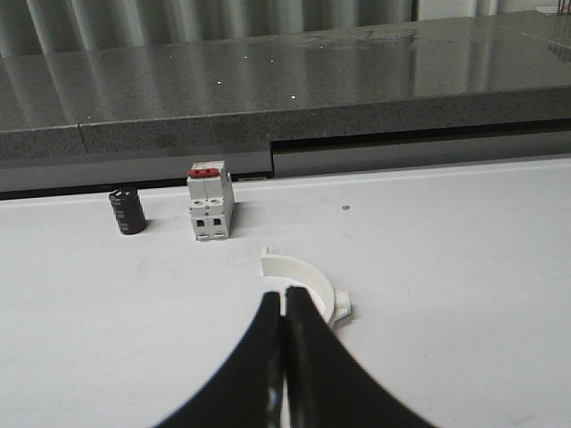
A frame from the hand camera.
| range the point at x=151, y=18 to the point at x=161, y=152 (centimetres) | 64 |
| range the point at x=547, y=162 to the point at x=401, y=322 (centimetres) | 35 |
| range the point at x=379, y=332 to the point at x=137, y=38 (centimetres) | 98 |
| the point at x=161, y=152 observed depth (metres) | 0.56 |
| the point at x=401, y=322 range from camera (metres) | 0.34 |
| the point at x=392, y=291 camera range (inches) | 15 |
